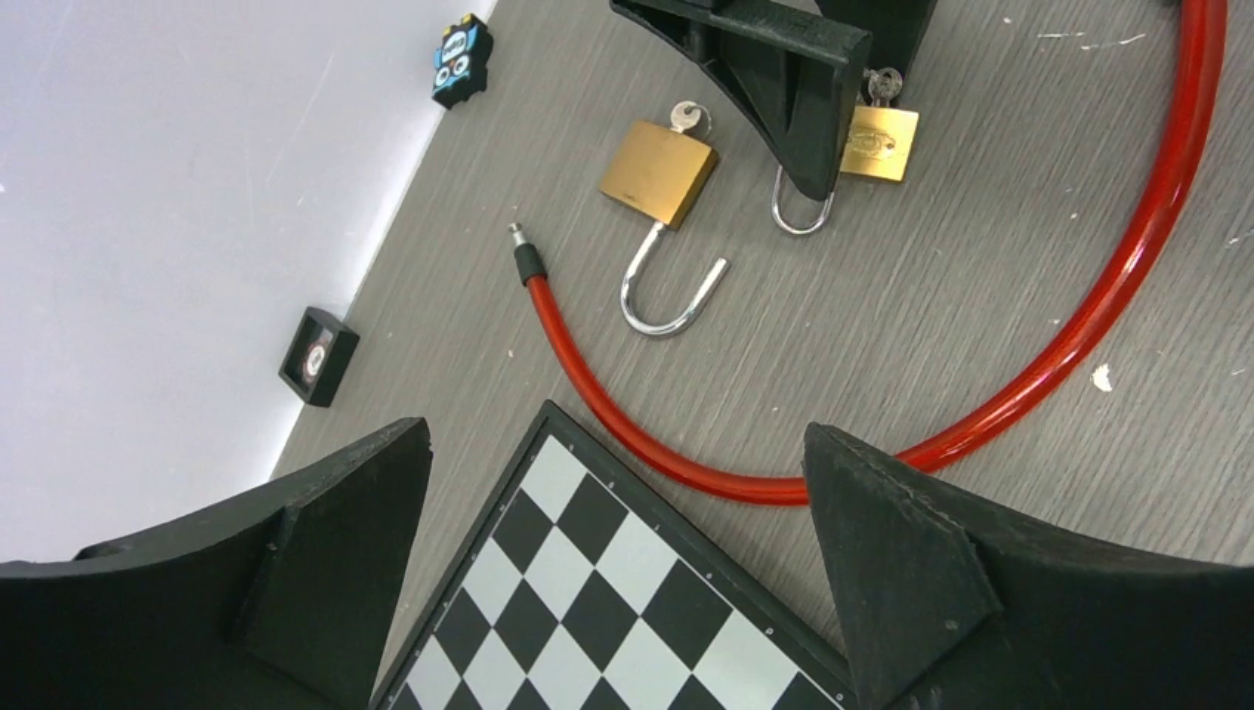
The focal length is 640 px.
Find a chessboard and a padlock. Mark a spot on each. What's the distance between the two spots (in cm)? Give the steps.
Chessboard: at (598, 614), depth ≈ 31.9 cm
Padlock: at (664, 163), depth ≈ 37.1 cm
Offset in the image plane ≈ 24.4 cm
Depth offset = 37.1 - 31.9 = 5.2 cm
Distance = sqrt(offset in the image plane^2 + depth offset^2) = sqrt(24.4^2 + 5.2^2) = 24.9 cm
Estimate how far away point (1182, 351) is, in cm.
22.8
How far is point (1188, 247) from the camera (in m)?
0.23
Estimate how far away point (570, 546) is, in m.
0.34
